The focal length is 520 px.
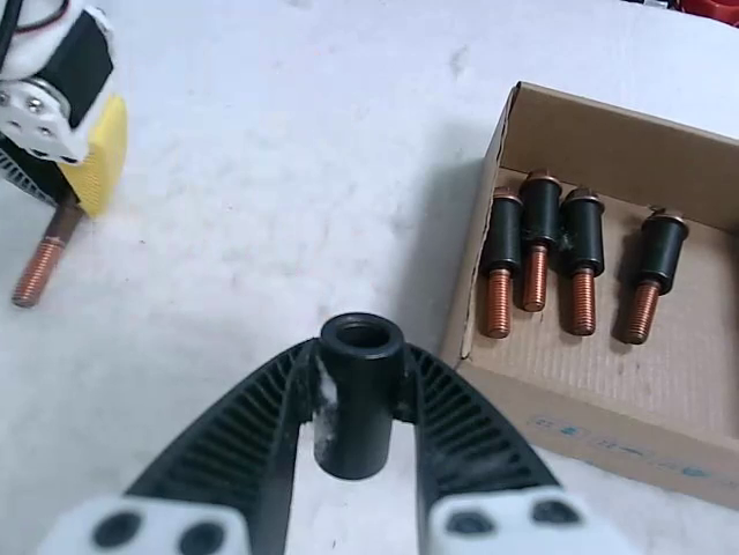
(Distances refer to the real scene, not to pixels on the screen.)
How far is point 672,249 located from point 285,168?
0.19 m

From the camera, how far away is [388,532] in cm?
18.5

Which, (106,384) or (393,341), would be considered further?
(106,384)

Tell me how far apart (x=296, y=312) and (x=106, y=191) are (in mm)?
95

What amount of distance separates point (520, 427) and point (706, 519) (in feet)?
0.27

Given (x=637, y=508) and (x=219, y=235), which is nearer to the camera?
(x=637, y=508)

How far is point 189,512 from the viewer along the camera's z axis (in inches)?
2.97

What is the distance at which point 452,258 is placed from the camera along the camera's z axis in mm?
249

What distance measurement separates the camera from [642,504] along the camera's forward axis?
0.20 meters

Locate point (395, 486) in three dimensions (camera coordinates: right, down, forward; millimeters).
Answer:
(6, 77, 193)

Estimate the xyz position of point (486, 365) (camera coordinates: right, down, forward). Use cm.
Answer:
(3.5, 2.9, 17.0)

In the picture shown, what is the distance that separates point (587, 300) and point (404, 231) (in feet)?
0.29

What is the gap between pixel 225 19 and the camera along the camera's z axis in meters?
0.33

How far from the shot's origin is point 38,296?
213 millimetres

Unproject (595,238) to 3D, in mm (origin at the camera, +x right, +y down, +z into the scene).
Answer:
(100, -18, 243)

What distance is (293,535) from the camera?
181 millimetres

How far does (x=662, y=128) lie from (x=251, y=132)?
0.661 ft

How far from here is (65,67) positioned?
168 mm

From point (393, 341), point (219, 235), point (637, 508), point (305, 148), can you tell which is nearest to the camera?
point (393, 341)

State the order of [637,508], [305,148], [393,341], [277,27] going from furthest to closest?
[277,27]
[305,148]
[637,508]
[393,341]

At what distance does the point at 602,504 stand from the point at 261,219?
18.8 centimetres

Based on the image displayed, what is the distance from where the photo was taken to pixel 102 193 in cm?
22.1

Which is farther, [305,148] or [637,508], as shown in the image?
[305,148]
